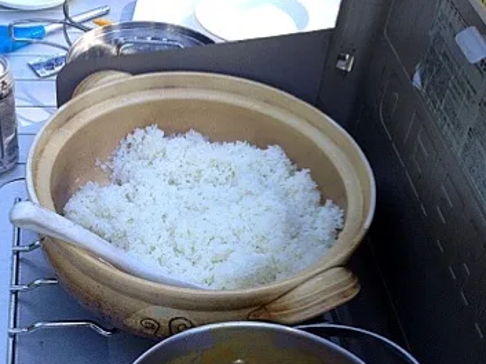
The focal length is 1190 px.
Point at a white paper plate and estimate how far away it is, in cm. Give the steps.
Pixel: (262, 11)
Endpoints: (194, 11), (337, 8)
Size in the image = sqrt((337 - 194)**2 + (11 - 8)**2) = 143 px
Real size ~ 16.5 cm
Distance from the camera = focal length * real size / size in the image = 1190 * 16.5 / 143 = 137.3 cm
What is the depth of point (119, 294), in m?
0.958
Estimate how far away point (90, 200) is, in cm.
106.3
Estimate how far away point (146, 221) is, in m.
1.051
